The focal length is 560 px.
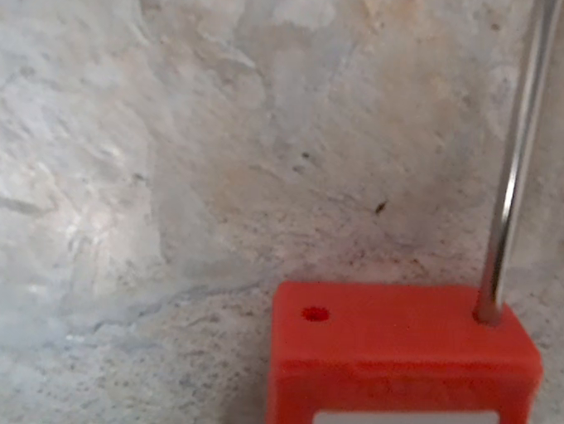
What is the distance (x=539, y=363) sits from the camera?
79 millimetres

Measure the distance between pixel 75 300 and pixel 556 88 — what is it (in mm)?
82

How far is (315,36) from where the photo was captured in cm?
7.9

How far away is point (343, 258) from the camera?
93mm

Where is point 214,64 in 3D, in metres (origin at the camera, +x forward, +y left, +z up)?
(0.081, 0.009, 0.020)

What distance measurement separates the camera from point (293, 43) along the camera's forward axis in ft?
0.260

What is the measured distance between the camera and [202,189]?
8.8 centimetres

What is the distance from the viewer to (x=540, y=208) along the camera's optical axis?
89 millimetres

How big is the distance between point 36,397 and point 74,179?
3.7 centimetres

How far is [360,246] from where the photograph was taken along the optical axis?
0.301ft

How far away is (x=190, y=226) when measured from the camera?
9.0cm

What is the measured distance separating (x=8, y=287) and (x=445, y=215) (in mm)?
69

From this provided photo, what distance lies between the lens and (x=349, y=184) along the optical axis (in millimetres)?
88

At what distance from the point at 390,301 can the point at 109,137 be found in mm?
48

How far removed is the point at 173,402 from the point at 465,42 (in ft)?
0.244

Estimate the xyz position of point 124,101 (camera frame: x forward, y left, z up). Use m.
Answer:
(0.083, 0.022, 0.015)

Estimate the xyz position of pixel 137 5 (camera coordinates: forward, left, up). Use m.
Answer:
(0.078, 0.019, 0.026)

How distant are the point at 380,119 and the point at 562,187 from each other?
1.33 inches
